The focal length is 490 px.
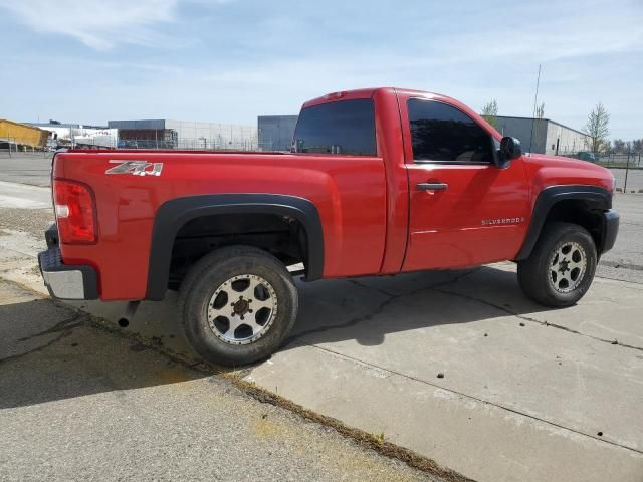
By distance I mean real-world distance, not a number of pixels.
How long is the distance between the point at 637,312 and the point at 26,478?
5061 millimetres

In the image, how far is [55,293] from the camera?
302cm

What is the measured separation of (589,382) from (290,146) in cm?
360

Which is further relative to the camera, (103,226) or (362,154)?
(362,154)

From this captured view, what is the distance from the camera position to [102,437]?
265 centimetres

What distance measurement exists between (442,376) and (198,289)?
1767mm

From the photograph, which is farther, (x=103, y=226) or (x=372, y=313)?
(x=372, y=313)

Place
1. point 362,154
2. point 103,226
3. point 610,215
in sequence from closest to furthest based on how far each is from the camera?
1. point 103,226
2. point 362,154
3. point 610,215

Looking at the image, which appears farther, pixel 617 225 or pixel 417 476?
pixel 617 225

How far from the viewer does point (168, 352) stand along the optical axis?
12.2 feet

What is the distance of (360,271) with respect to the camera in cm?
376

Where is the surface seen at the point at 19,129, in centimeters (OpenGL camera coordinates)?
(-3305, 1226, -5341)

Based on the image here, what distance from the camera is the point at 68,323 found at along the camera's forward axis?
4270 millimetres

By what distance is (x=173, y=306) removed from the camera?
15.3 feet

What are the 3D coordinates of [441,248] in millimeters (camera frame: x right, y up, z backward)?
(994, -62, -4039)

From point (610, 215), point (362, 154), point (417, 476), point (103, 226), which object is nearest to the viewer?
point (417, 476)

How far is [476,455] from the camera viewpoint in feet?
8.25

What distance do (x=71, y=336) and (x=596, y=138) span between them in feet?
182

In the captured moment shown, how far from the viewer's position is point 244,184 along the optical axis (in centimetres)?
323

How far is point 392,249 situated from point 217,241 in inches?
52.9

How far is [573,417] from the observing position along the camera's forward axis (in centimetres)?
288

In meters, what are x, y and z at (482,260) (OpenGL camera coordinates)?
(1.43, -0.17, -4.34)

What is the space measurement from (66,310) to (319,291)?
2.47m
